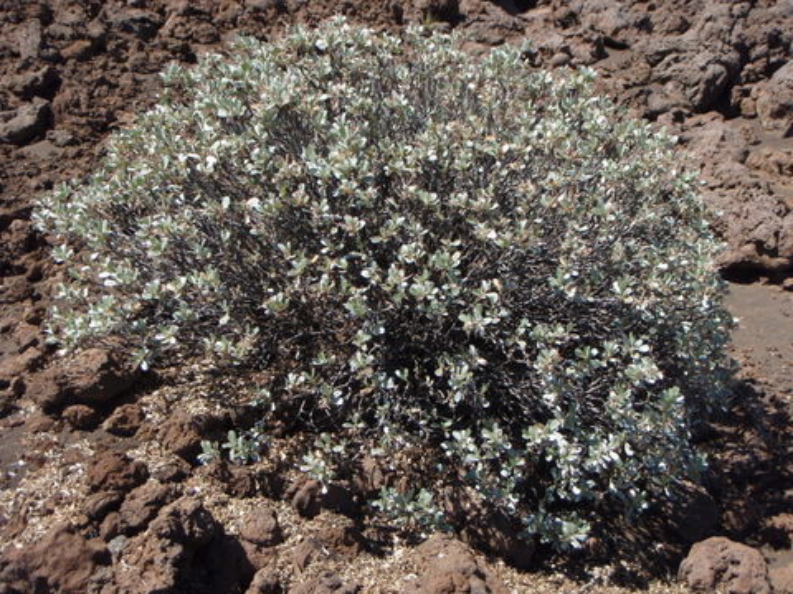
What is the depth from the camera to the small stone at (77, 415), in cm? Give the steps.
Edges: (61, 417), (99, 417)
Actual size across the line of sight ≈ 16.6 cm
Apparent size = 99 − 61 = 38 px
Focal length ≈ 850 px
Depth = focal length × actual size / apparent size = 850 × 16.6 / 38 = 371.3 cm
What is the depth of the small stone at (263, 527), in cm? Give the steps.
Edges: (239, 529), (283, 529)
Actual size across the line of sight ≈ 16.5 cm
Apparent size = 283 − 239 = 44 px
Depth = focal length × actual size / apparent size = 850 × 16.5 / 44 = 318.8 cm
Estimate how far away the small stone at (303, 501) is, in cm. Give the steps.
Edges: (307, 480), (307, 518)
Actual size across the line of sight ≈ 15.2 cm
Apparent size = 518 − 480 = 38 px
Depth = focal length × actual size / apparent size = 850 × 15.2 / 38 = 340.0 cm
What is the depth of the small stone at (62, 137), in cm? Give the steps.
Edges: (46, 138), (75, 137)
Actual size across the line of sight ≈ 19.5 cm
Apparent size = √((75 − 46)² + (138 − 137)²) = 29 px
Depth = focal length × actual size / apparent size = 850 × 19.5 / 29 = 571.6 cm
